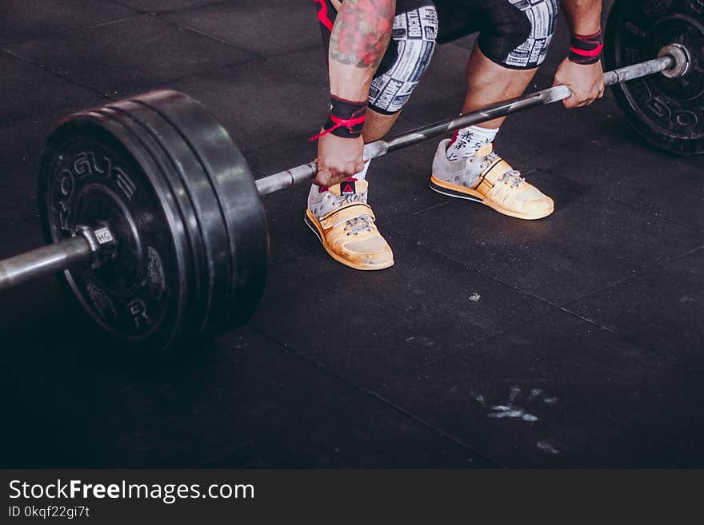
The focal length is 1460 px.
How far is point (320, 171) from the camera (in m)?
2.885
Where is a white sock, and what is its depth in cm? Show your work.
Location: (469, 141)
Endpoints: (446, 153), (497, 129)
Size in the image = √((497 - 446)² + (153 - 129)²) = 56 px
Actual size ≈ 13.4 cm
Depth = focal length · actual size / size in the image = 1460 · 13.4 / 56 = 349.4 cm
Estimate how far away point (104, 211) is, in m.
2.730
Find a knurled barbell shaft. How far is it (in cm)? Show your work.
Location: (464, 122)
Endpoints: (259, 186), (672, 58)
Size in the image = √((672 - 259)² + (186 - 58)²) = 432 px
Actual size ≈ 90.5 cm
Depth = focal length · actual size / size in the image = 1460 · 90.5 / 432 = 305.9 cm
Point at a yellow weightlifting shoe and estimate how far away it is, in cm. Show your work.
Location: (488, 184)
Endpoints: (434, 161), (554, 209)
Size in the image = √((554 - 434)² + (209 - 161)²) = 129 px
Actual size ≈ 30.6 cm
Depth = focal length · actual size / size in the image = 1460 · 30.6 / 129 = 346.3 cm
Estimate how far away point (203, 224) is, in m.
2.601
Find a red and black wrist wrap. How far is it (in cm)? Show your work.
Location: (344, 118)
Endpoints: (311, 140), (366, 102)
Size in the image = √((366 - 311)² + (140 - 102)²) = 67 px
Actual size ≈ 13.0 cm
Depth = focal length · actual size / size in the image = 1460 · 13.0 / 67 = 283.3 cm
